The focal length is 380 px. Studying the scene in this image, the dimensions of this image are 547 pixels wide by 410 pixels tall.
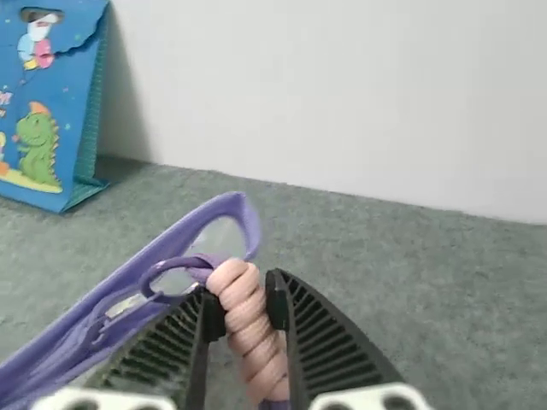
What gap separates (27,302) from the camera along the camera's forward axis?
0.378 meters

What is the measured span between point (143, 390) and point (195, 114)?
479 mm

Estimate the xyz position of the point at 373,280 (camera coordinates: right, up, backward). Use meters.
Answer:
(0.088, -0.073, -0.373)

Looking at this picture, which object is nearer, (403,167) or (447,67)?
(447,67)

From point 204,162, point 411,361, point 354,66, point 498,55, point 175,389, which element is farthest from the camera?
point 204,162

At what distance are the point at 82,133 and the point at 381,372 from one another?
49.9 cm

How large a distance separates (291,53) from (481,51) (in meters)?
0.191

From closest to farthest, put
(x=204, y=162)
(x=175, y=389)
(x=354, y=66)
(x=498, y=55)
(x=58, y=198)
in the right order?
(x=175, y=389), (x=498, y=55), (x=354, y=66), (x=58, y=198), (x=204, y=162)

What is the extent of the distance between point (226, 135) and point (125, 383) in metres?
0.463

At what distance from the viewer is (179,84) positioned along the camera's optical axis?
0.502m

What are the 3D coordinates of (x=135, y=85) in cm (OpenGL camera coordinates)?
(-20.0, 16.3, -52.8)

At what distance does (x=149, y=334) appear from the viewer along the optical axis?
0.093 metres

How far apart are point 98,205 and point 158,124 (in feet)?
0.456

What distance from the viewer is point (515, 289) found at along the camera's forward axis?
0.352m

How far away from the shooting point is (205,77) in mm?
484

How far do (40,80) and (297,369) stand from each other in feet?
1.830

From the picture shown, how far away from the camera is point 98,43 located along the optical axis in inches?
18.68

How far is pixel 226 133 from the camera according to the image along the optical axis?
20.37 inches

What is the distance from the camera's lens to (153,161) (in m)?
0.594

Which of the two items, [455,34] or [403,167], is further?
[403,167]

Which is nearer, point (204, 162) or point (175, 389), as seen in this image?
point (175, 389)

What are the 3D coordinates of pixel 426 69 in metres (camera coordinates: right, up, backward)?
(0.145, 0.137, -0.389)

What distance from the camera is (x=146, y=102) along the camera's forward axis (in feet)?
1.762
